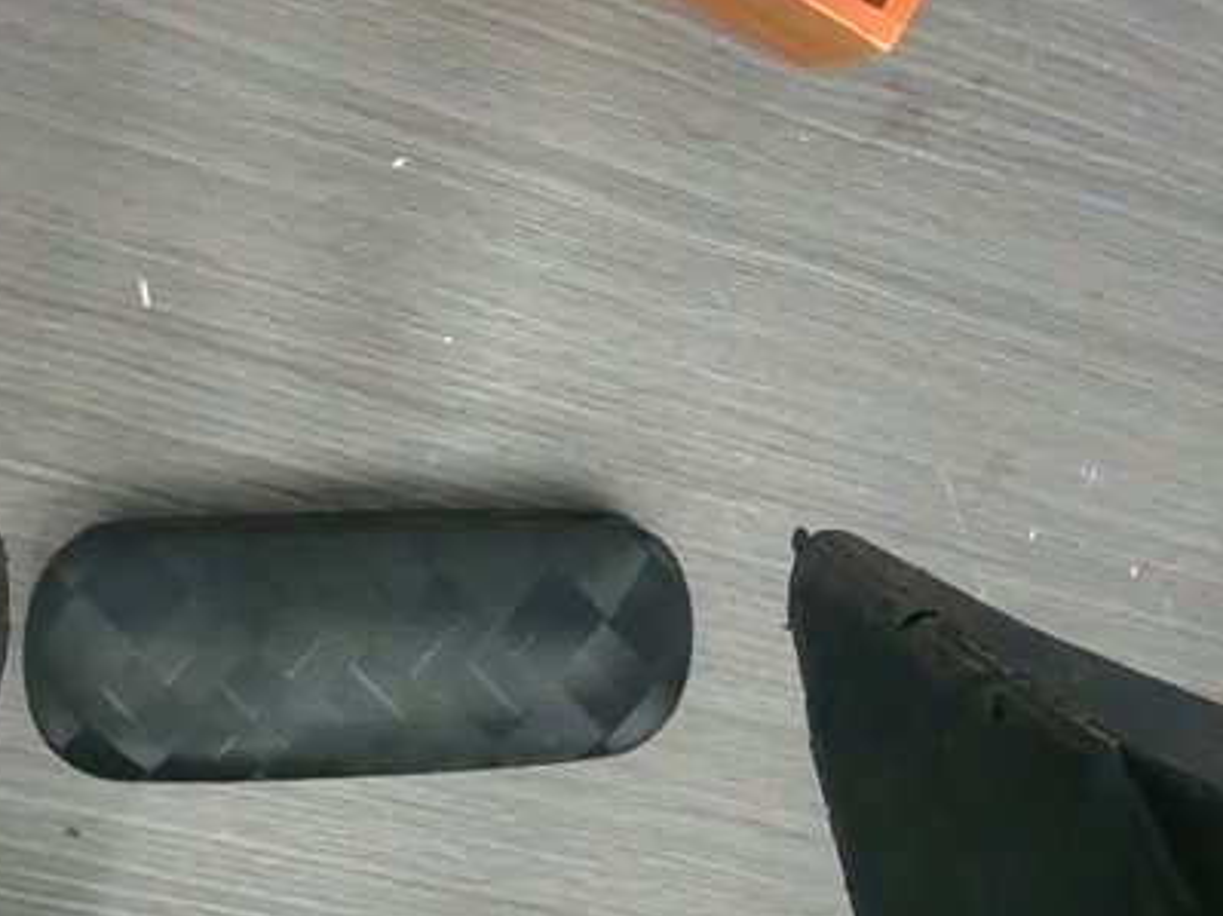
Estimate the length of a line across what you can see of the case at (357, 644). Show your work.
Real size ≈ 6.3 cm
Opposite edges: (353, 509), (361, 775)
Size in pixels = sqrt((361 - 353)^2 + (775 - 509)^2) = 266 px
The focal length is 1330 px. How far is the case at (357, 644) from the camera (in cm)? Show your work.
Depth = focal length * real size / size in pixels = 1330 * 6.3 / 266 = 31.5 cm
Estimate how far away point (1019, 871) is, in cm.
9.3
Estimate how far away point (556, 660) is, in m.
0.311
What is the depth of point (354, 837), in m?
0.352
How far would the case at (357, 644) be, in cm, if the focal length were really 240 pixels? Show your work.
Depth = focal length * real size / size in pixels = 240 * 6.3 / 266 = 5.7 cm
